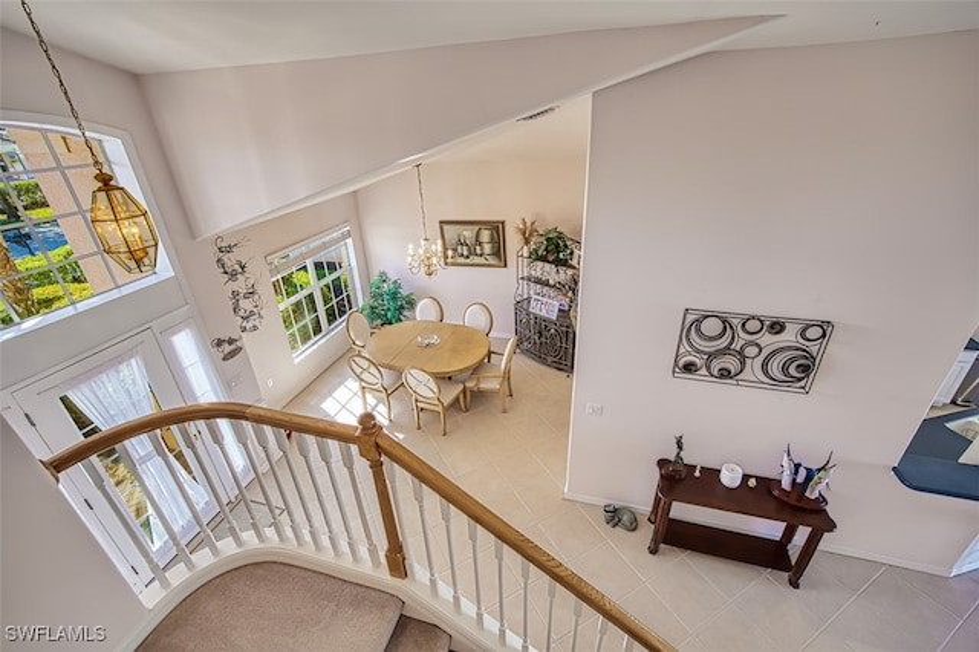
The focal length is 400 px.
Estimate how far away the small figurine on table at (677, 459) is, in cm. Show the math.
Opposite edges: (683, 434), (671, 477)
Real size ≈ 35.5 cm
Apparent size = √((683 - 671)² + (477 - 434)²) = 45 px
Distance from the camera = focal length × real size / apparent size = 400 × 35.5 / 45 = 315.6 cm
